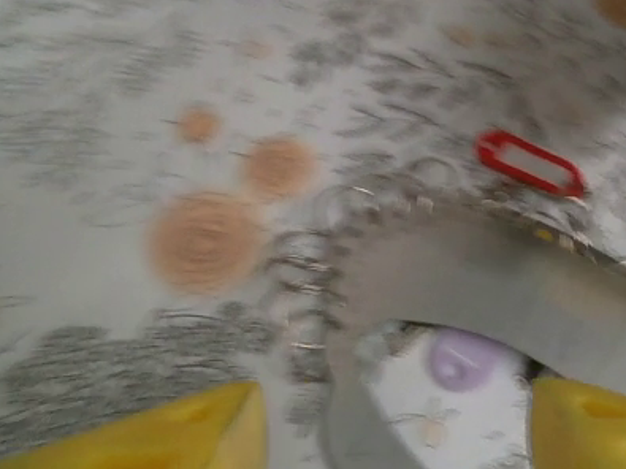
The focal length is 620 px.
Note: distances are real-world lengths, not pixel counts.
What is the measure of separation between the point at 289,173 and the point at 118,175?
65 millimetres

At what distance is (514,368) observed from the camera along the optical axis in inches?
8.57

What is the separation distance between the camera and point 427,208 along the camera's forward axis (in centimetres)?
24.2

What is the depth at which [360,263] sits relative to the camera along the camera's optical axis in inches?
9.19

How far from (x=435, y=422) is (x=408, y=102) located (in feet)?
0.452

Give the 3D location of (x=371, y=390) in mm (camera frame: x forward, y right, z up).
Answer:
(212, 20, -52)

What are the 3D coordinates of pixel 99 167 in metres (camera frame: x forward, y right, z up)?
(0.246, -0.082, 0.026)

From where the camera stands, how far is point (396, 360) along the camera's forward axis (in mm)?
218

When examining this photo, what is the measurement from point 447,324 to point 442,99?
108mm

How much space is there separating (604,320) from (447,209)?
7.1 cm

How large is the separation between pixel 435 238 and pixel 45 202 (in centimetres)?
14.5

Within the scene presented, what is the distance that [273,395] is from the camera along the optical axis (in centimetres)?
21.0

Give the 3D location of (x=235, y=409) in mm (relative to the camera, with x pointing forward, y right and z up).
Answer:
(84, -10, -23)

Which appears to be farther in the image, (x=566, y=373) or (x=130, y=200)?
(x=130, y=200)

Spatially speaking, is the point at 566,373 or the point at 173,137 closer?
the point at 566,373

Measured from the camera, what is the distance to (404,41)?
0.290 m

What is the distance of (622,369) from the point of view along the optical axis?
20.5cm

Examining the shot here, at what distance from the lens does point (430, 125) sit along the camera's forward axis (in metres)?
0.267

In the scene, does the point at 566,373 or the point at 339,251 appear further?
the point at 339,251

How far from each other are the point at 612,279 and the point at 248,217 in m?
0.138

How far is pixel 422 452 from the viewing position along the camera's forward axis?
0.668ft

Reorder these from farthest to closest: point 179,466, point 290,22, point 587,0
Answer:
point 587,0 → point 290,22 → point 179,466

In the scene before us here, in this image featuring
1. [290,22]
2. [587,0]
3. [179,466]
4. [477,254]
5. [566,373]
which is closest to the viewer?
[179,466]
